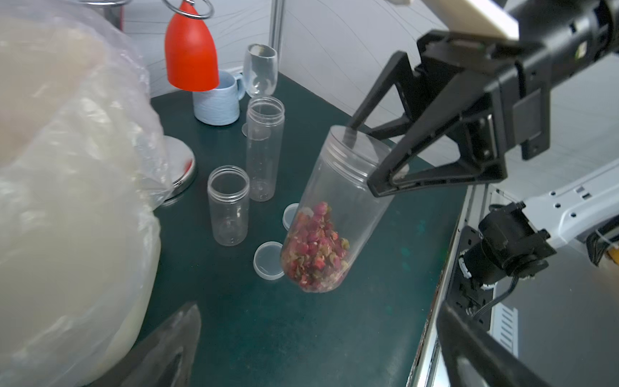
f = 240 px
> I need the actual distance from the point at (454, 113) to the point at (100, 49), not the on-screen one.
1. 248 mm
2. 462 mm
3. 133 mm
1
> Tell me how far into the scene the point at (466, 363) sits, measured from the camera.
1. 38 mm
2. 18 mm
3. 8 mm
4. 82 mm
4
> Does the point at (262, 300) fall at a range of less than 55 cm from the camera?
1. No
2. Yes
2
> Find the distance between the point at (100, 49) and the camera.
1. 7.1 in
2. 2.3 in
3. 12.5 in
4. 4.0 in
1
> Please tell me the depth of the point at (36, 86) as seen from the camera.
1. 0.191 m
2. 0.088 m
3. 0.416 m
1
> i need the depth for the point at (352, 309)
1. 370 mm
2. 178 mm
1
